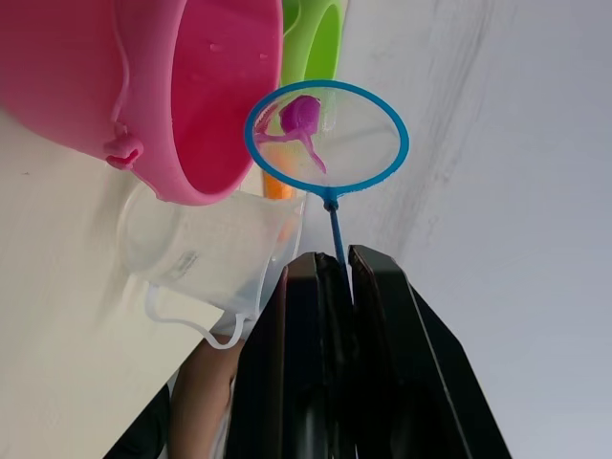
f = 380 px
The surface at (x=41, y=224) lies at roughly 18.6cm from the camera.
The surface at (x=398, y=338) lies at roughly 6.1cm from the camera.
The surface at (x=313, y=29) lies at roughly 29.0cm from the camera.
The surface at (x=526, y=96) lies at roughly 60.5cm from the camera.
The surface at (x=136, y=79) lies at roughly 11.2cm from the camera.
